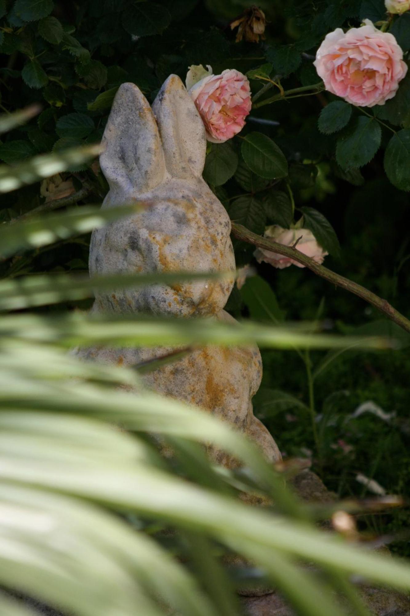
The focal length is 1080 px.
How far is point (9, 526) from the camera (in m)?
0.522
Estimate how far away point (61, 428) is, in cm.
54.4
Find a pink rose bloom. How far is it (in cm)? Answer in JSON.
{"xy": [361, 64], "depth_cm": 97.3}
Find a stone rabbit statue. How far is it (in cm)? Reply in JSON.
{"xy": [171, 244], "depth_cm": 89.5}
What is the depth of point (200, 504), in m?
0.511
